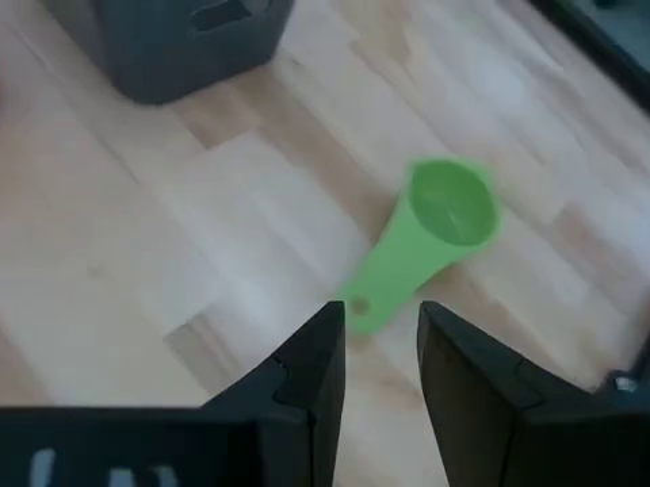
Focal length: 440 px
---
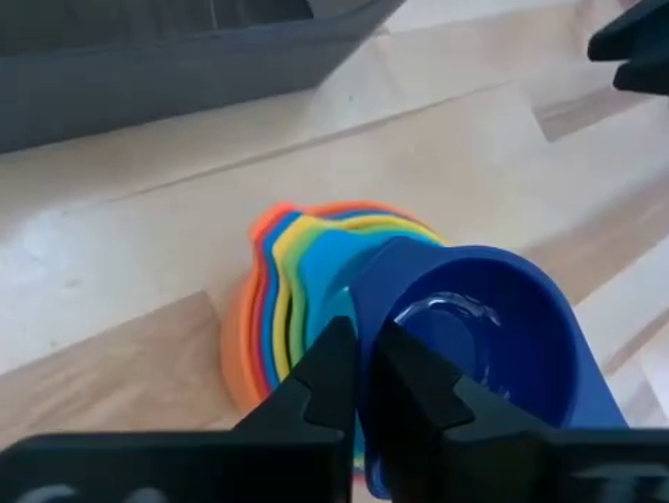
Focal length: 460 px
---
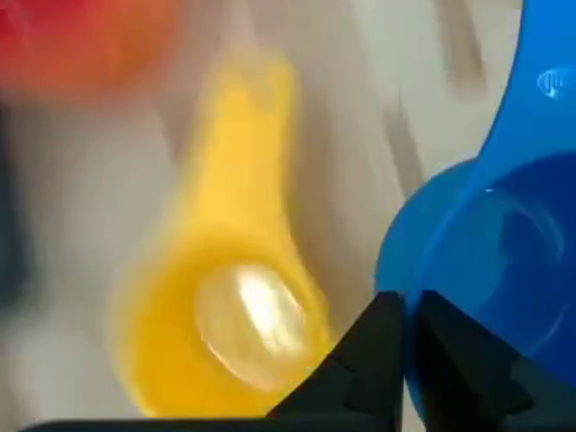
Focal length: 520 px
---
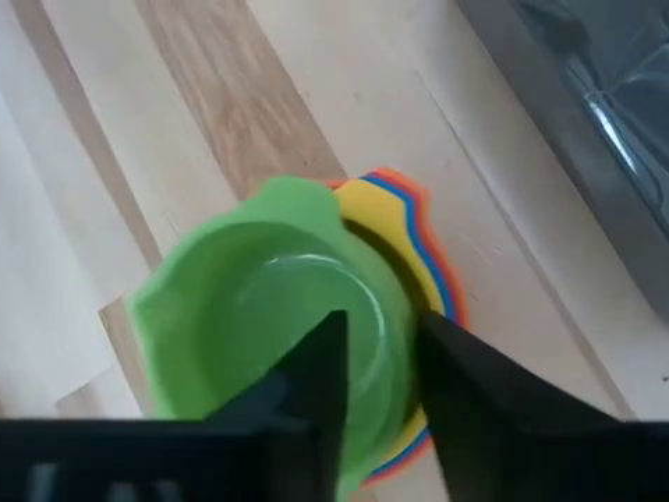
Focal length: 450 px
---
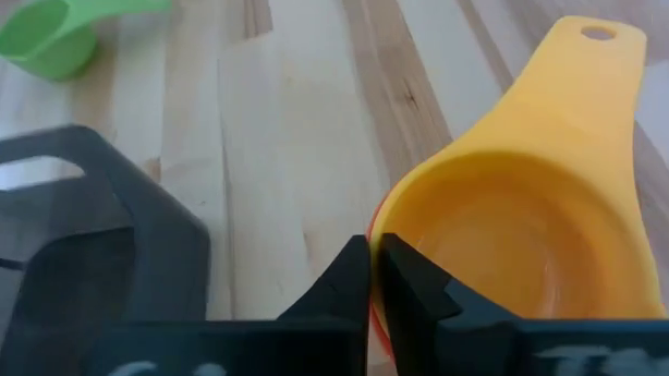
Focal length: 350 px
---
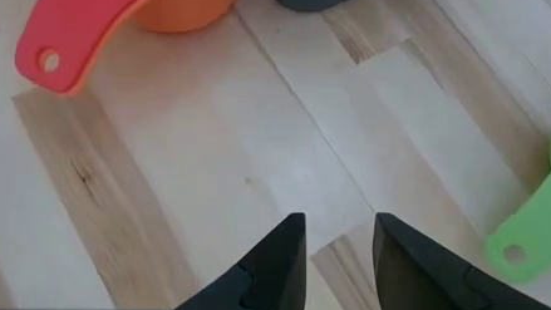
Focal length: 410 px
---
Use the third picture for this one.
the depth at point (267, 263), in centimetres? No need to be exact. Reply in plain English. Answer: Point (267, 263) appears at a camera distance of 20 cm.
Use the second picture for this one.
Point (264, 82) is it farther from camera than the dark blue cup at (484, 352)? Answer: Yes.
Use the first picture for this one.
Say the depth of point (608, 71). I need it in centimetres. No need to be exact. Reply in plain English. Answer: Point (608, 71) sits 45 cm from the camera.
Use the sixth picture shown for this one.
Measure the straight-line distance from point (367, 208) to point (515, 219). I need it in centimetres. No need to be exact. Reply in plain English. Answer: Point (367, 208) and point (515, 219) sit about 7 cm from each other.
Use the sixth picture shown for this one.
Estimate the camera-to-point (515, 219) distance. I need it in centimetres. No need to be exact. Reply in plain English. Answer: From the lens, point (515, 219) is about 20 cm away.
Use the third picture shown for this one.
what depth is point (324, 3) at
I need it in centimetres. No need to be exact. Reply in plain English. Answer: From where the picture was taken, point (324, 3) is about 21 cm away.
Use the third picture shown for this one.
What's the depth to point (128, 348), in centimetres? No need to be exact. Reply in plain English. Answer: The camera sees point (128, 348) at a depth of 21 cm.
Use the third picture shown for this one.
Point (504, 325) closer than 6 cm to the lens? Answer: No.
